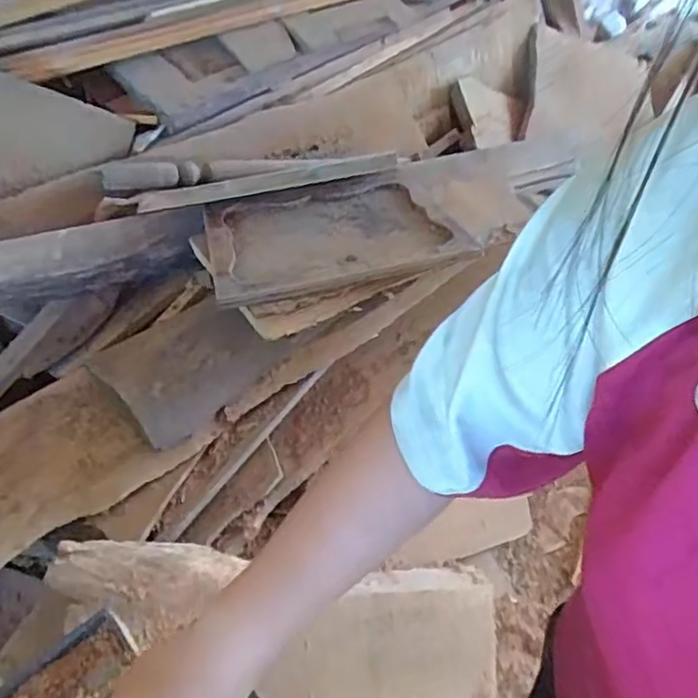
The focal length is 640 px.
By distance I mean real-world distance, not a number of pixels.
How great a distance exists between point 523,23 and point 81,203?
1.370m

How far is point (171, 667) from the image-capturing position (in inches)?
14.50

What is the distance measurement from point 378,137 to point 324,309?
0.717 m

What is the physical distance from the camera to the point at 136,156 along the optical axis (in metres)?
1.212

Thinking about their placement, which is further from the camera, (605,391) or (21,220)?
(21,220)

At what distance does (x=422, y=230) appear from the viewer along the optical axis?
104.9 centimetres

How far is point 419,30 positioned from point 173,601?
4.515ft

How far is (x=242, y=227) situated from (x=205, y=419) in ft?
1.057

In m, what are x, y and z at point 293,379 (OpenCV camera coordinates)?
(-0.090, 0.049, 1.037)

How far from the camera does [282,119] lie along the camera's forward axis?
1.352 metres

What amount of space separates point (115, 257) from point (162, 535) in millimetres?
453

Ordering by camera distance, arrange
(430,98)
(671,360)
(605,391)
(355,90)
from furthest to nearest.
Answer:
(430,98), (355,90), (605,391), (671,360)

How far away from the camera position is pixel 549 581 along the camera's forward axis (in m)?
1.281

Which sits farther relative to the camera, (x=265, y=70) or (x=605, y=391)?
(x=265, y=70)

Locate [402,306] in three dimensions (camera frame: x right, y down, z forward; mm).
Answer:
(91, -73, 1089)

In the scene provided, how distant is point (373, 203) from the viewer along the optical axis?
1.118 meters

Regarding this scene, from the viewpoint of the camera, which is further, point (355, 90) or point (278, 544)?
point (355, 90)

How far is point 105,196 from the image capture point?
113.6cm

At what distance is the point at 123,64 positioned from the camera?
1257 millimetres

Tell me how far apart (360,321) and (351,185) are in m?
0.256

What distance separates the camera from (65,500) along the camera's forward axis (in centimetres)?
94.5

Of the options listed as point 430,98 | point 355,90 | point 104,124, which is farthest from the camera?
point 430,98

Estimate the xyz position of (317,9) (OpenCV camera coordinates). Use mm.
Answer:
(-71, -769, 1401)
